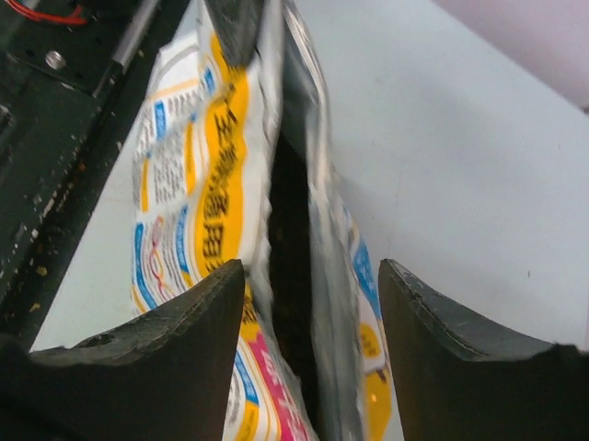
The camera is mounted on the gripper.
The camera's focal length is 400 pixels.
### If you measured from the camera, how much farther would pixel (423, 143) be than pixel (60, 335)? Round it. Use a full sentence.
With pixel (60, 335) set to zero depth, pixel (423, 143) sits at 18 cm.

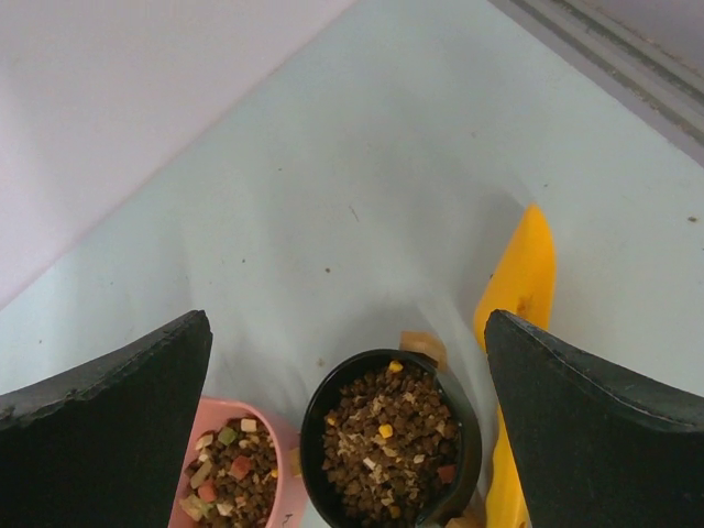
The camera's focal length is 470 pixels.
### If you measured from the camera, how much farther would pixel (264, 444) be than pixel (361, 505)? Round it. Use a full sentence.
With pixel (361, 505) set to zero depth, pixel (264, 444) sits at 7 cm.

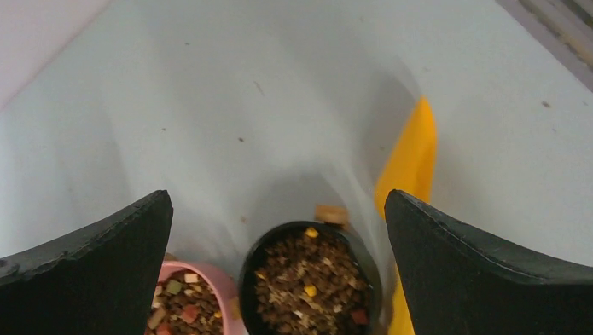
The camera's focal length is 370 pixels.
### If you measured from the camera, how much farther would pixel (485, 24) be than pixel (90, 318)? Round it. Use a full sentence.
With pixel (90, 318) set to zero depth, pixel (485, 24) sits at 27 cm.

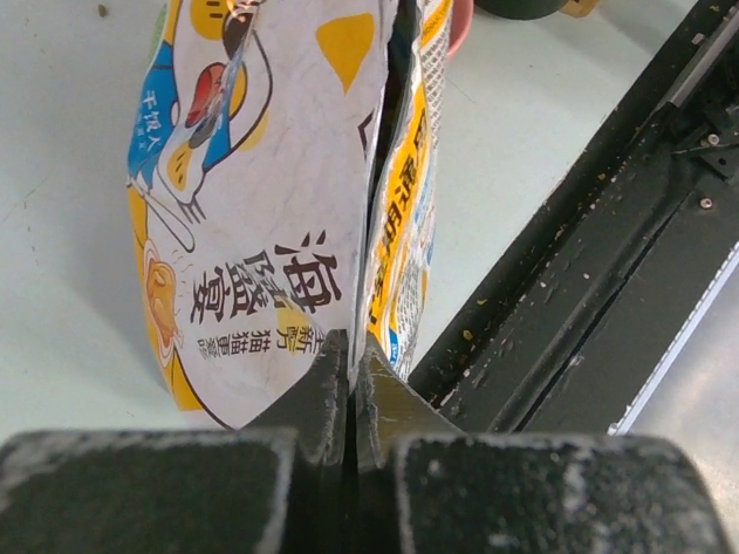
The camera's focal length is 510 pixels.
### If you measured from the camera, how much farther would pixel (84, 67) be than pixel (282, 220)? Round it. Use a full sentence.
With pixel (282, 220) set to zero depth, pixel (84, 67) sits at 24 cm.

